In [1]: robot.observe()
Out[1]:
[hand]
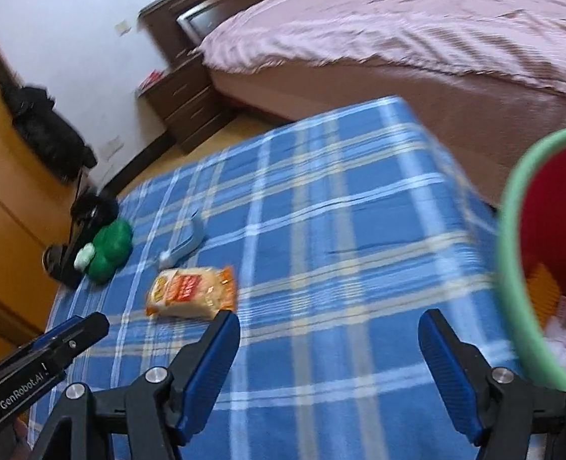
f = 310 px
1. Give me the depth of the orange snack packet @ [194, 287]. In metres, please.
About 0.24 m
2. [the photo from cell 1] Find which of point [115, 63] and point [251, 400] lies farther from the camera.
Point [115, 63]
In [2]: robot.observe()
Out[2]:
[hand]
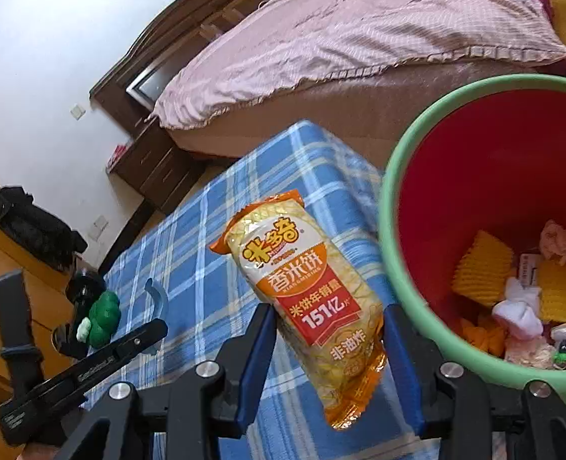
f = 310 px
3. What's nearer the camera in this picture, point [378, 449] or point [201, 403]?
Point [201, 403]
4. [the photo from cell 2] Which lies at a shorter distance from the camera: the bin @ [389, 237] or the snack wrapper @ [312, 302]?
The snack wrapper
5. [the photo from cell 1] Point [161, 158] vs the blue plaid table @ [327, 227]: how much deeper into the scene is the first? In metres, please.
About 1.79 m
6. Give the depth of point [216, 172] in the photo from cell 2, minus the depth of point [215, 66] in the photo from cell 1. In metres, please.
0.38 m
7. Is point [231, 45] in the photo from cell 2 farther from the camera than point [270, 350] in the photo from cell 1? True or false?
True
